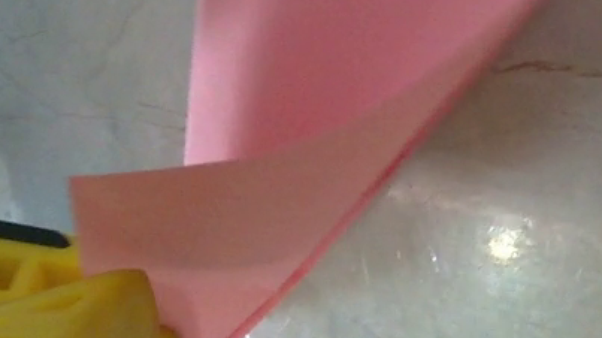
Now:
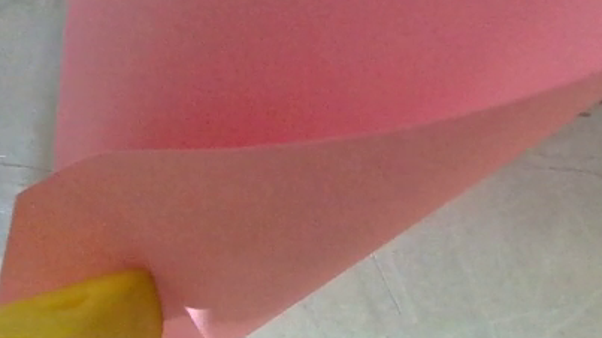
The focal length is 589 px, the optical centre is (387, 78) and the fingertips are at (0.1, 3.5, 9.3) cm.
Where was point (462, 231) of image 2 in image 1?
[494, 190]
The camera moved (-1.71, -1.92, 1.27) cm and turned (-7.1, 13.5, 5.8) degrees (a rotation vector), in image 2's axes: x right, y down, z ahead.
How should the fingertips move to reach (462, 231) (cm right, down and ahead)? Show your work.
In image 1: (494, 190)
Lens distortion: small
With the camera's turn undone = (494, 190) rotated by (7.1, -13.5, -5.8) degrees = (360, 110)
Parallax in y = 110 - 231 = -121 px
Pixels from centre = 110 - 78 = 32 px
Depth = (focal length * move down - pixels from centre * move ahead) / parallax = (589 * (-1.92) - 32 * 1.27) / (-121) = (-1130.88 - 40.64) / (-121) = -1171.52 / (-121) = 9.7 cm
Right of the camera = (x - centre x) * depth / focal length = (462 - 387) * 9.7 / 589 = 1.2 cm
Down from the camera = (y - centre y) * depth / focal length = (231 - 78) * 9.7 / 589 = 2.5 cm
From the fingertips = (right, down, depth) - fingertips = (1.2, 2.5, 9.7) - (0.1, 3.5, 9.3) = (1.1, -1.0, 0.4) cm
Is that point where the fingertips would close? maybe
